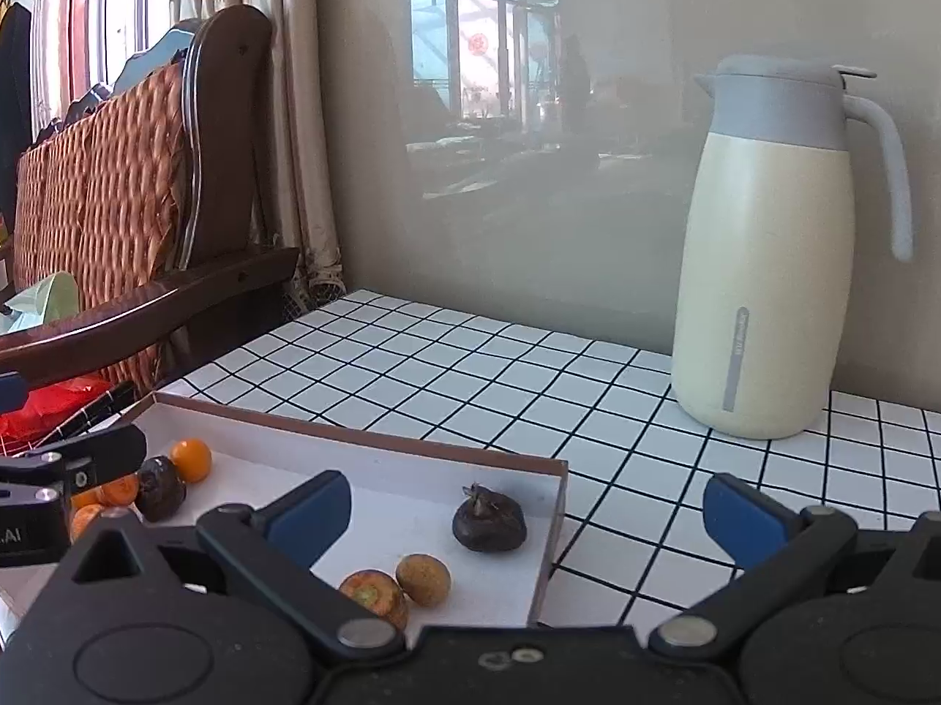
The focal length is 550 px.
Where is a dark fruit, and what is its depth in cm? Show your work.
Position in the image: (487, 523)
Edges: (456, 510), (526, 536)
Apparent size = sqrt((526 - 456)^2 + (536 - 510)^2) = 75 px
Actual size ≈ 4.1 cm
Depth = focal length * actual size / apparent size = 550 * 4.1 / 75 = 30.1 cm
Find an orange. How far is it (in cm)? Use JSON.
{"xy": [190, 457], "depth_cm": 32.8}
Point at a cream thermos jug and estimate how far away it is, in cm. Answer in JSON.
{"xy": [771, 216], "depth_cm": 32.3}
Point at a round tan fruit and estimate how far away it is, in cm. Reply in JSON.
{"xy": [422, 575], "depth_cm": 25.3}
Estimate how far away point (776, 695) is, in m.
0.044
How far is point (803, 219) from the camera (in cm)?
31.7
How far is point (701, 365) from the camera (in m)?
0.389
